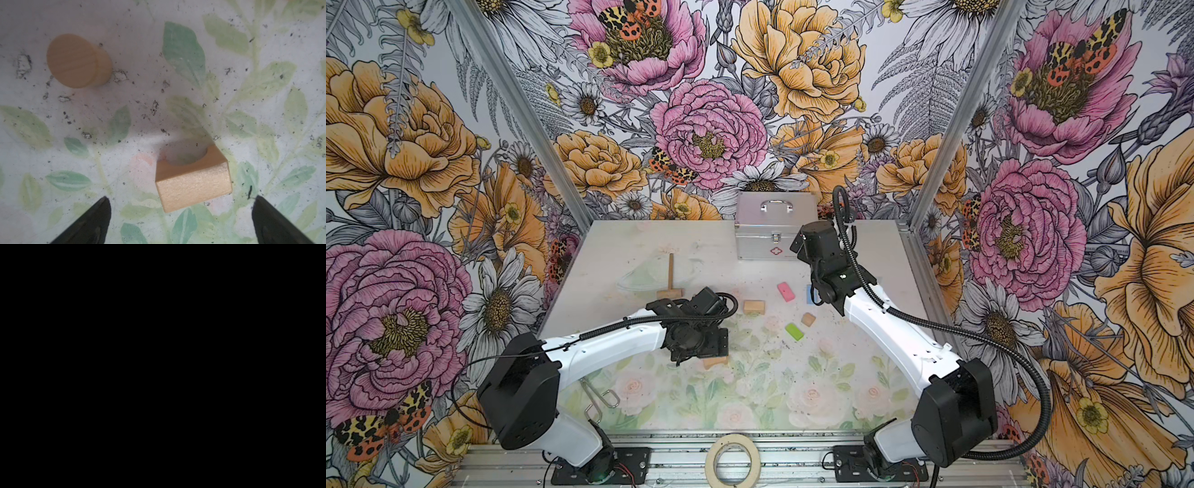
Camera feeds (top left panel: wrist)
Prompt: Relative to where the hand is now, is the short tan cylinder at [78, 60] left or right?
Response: left

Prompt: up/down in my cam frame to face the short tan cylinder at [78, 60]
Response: up

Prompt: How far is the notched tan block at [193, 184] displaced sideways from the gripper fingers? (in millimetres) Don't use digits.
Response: right nine millimetres

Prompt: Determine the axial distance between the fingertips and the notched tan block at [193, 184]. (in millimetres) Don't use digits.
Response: twenty-five millimetres

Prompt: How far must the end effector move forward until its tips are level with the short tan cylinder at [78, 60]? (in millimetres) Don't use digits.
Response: thirty-seven millimetres

